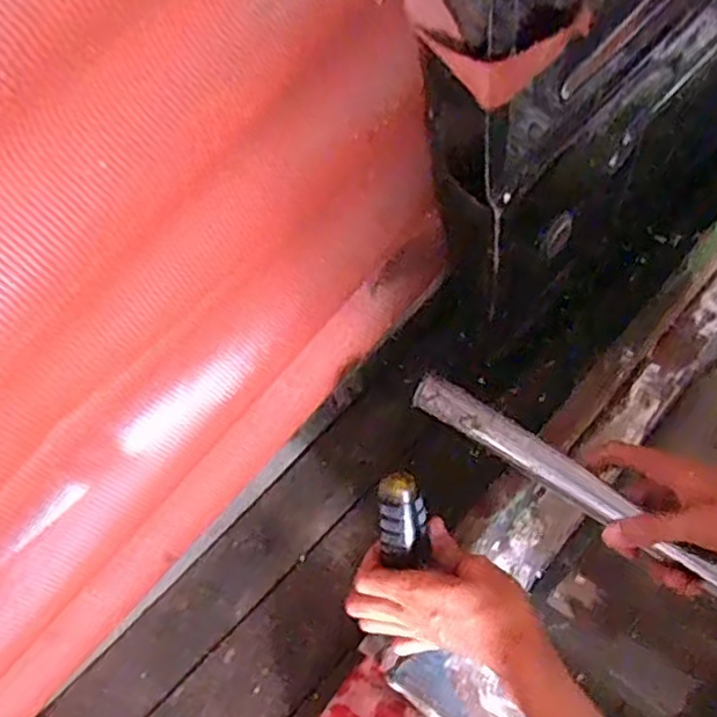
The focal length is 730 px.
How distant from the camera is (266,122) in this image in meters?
0.451

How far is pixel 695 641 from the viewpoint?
0.535m

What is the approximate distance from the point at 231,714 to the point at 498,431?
14.81 inches

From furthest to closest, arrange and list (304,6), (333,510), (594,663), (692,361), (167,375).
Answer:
(333,510), (692,361), (594,663), (167,375), (304,6)

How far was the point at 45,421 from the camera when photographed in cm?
41.7

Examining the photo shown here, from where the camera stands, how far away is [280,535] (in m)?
0.717

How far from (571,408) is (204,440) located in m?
0.298

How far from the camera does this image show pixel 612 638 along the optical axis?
550 mm

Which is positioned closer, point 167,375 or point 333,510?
point 167,375

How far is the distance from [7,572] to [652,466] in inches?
14.93

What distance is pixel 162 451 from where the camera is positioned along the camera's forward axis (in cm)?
46.9

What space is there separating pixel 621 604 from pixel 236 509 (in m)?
0.362

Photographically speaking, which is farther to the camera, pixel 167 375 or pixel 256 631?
pixel 256 631

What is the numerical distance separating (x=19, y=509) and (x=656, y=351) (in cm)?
49.9

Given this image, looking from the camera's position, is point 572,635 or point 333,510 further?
point 333,510

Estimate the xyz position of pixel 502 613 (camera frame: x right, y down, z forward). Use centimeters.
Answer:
(9.4, 16.9, 45.6)

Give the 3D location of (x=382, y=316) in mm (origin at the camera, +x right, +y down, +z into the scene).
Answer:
(23, -27, 587)

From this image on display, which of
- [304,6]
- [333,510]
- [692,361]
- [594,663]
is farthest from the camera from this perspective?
[333,510]

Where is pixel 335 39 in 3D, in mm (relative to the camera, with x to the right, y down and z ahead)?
(-5, -158, 434)

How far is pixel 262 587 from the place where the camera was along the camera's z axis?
2.346 feet

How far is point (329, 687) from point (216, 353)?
1.087 feet

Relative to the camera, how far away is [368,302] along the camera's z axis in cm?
57.4

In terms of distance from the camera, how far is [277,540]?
718 millimetres
